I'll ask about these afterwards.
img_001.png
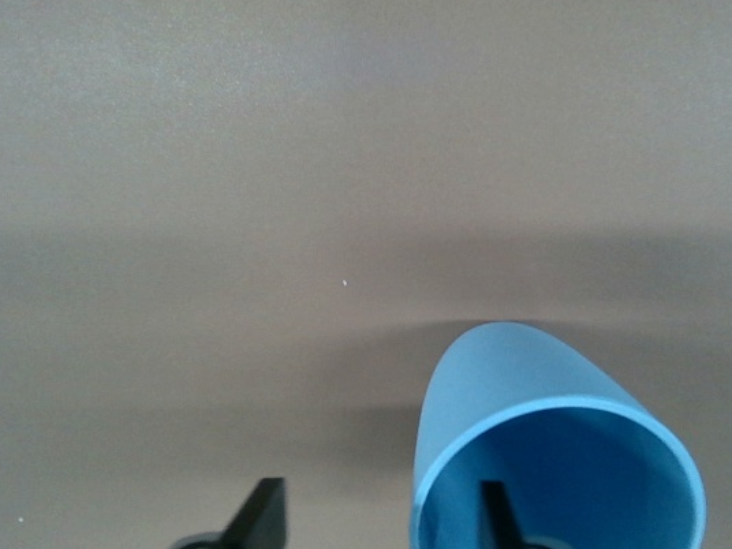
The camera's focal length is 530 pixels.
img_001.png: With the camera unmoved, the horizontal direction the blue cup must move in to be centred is left.
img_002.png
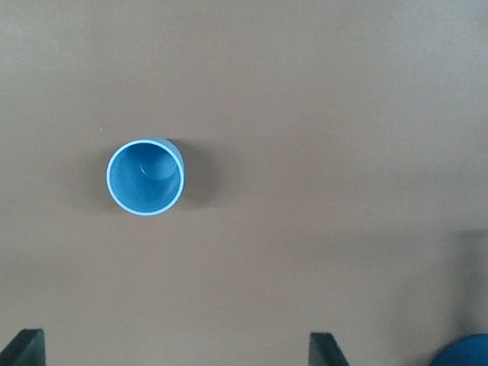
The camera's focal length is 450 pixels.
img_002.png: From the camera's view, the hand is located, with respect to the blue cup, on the right.
